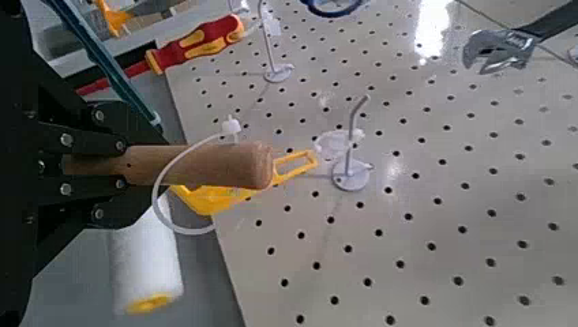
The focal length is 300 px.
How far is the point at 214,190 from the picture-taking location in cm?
20.9

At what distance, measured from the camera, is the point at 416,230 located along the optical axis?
239 mm

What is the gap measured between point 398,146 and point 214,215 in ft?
0.617

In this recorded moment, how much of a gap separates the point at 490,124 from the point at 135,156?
0.304m

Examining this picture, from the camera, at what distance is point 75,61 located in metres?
0.398

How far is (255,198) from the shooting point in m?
0.281

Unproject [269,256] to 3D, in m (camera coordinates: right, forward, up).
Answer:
(-0.018, 0.248, -0.077)

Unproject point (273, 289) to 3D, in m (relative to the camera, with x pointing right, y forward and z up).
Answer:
(-0.013, 0.234, -0.099)

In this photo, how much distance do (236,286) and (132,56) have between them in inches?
16.55

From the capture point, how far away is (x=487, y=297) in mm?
206

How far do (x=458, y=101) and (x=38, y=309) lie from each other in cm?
46.8

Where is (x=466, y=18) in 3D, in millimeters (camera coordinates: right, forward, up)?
(222, 367, 186)

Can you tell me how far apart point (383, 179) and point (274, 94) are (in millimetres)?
164

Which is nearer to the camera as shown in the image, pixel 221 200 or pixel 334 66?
pixel 221 200

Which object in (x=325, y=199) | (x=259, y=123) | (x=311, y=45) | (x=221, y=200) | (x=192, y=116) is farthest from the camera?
(x=311, y=45)

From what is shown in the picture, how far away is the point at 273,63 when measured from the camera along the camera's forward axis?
1.158ft

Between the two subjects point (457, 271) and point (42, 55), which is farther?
point (42, 55)

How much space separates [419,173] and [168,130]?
311mm

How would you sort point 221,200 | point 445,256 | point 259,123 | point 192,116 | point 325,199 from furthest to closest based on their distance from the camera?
1. point 192,116
2. point 259,123
3. point 325,199
4. point 445,256
5. point 221,200

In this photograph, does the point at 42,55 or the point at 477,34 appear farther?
the point at 42,55

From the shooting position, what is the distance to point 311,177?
0.926ft

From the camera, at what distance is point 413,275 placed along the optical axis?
22.1 centimetres

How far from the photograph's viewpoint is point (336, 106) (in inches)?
12.79
